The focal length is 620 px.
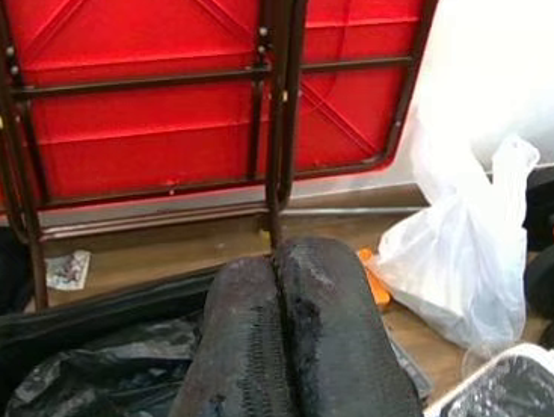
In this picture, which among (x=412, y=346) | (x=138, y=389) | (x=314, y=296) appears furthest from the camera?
(x=412, y=346)

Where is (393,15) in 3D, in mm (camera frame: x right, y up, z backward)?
(174, 288, -904)

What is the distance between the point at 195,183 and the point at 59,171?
218mm

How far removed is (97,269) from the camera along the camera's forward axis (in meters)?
1.127

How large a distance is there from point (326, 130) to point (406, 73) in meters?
0.158

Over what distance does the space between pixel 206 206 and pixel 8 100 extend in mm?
389

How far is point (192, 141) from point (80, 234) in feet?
0.753

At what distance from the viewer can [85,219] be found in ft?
3.263

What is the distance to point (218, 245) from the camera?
118.2cm

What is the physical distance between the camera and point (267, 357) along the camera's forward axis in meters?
0.073

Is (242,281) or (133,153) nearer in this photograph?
(242,281)

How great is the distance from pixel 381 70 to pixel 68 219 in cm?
56.4

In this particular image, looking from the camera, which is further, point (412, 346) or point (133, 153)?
point (412, 346)

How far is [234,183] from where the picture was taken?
1.018 m

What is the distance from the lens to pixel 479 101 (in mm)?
1165

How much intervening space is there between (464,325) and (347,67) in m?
0.481

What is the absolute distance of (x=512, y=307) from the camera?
1045 mm

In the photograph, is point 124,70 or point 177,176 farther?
point 177,176

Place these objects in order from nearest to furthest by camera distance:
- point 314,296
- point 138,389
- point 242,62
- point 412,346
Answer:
point 314,296, point 138,389, point 242,62, point 412,346

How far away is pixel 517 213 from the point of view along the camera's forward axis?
3.315ft

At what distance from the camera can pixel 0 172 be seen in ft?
2.696

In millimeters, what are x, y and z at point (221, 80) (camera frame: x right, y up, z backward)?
(-81, 187, -883)

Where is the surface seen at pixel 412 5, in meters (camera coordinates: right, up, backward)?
(0.203, 0.303, -0.901)
